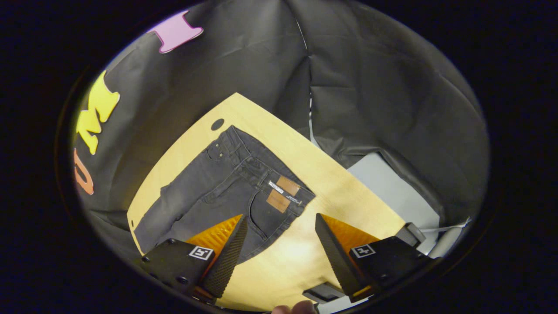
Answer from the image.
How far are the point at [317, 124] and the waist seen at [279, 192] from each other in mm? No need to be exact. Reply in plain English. Roughly 730 mm.
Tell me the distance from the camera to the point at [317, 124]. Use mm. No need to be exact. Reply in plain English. About 831 mm from the camera.
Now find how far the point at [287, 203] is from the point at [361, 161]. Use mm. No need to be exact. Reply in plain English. About 892 mm, straight-line.
